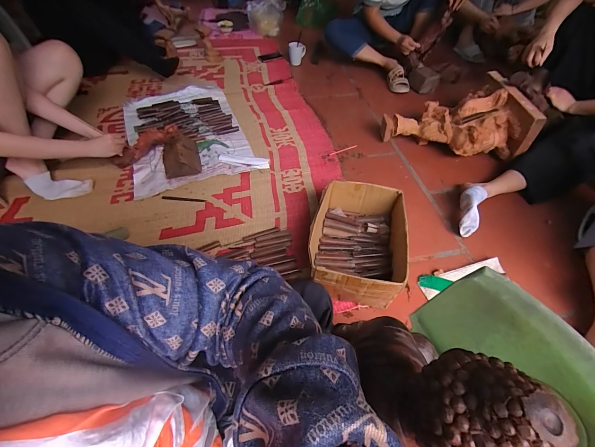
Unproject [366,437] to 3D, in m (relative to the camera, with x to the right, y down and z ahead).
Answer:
(0.027, 0.082, 0.106)

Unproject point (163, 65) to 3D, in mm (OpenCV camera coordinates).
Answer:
(-579, -683, 1198)

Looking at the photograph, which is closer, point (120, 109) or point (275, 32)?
point (120, 109)

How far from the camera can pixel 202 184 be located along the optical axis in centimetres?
101.1

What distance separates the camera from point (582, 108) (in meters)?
1.039

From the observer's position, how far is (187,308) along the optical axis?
20.8 centimetres

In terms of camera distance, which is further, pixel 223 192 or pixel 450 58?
pixel 450 58

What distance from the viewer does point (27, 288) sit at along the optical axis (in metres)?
0.144

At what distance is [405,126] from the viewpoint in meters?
1.124

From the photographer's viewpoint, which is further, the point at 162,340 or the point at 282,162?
the point at 282,162

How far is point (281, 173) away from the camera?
3.479 feet

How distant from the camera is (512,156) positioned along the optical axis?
1.057 metres

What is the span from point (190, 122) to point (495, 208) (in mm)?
1230

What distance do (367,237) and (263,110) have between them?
2.666 feet

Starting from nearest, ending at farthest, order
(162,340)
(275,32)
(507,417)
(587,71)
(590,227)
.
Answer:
(507,417) → (162,340) → (590,227) → (587,71) → (275,32)

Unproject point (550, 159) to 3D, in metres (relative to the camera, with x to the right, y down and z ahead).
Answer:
(0.861, -0.216, 0.943)

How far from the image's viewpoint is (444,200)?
1.027m

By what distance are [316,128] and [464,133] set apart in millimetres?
586

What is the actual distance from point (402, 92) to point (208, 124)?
98.7 centimetres

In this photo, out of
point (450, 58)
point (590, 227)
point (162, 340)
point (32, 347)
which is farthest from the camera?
point (450, 58)

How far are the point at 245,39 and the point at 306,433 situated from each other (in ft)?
6.404

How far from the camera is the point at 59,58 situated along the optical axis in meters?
0.826

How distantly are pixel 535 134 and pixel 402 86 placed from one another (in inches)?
25.48
